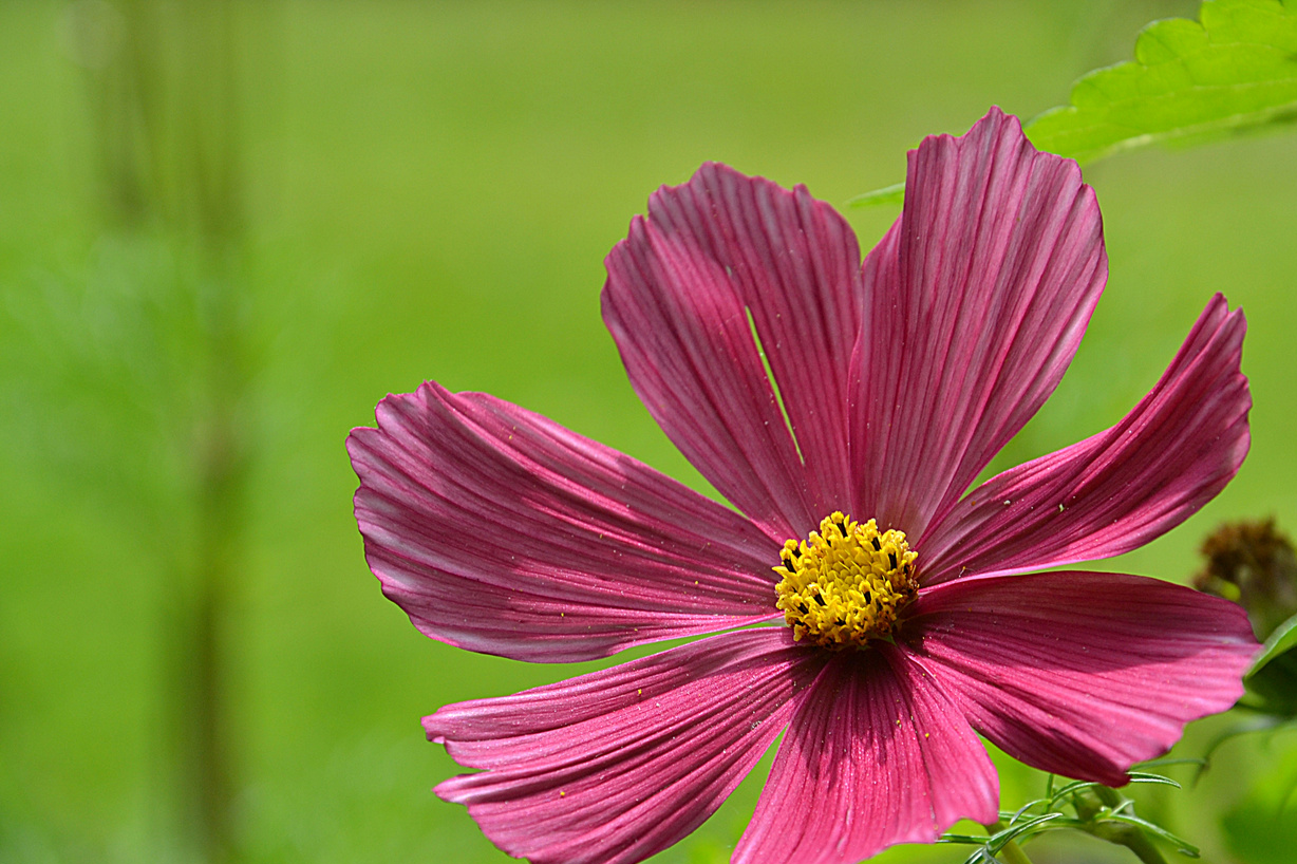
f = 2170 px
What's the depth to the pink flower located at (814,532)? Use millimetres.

198

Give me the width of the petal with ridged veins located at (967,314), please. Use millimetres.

19

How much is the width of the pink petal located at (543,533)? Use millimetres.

20

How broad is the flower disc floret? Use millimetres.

13

